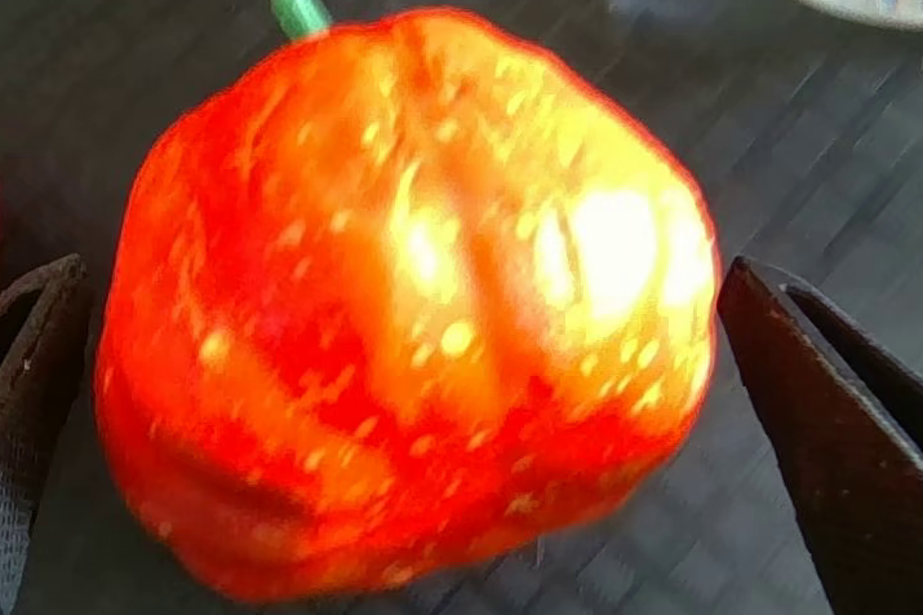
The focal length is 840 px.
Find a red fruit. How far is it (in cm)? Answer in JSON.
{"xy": [409, 346], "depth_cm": 7.6}
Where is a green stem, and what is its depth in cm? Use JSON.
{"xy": [294, 1], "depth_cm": 15.8}
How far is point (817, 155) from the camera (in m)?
0.15
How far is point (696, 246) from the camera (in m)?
0.09
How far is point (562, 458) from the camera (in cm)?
9.0
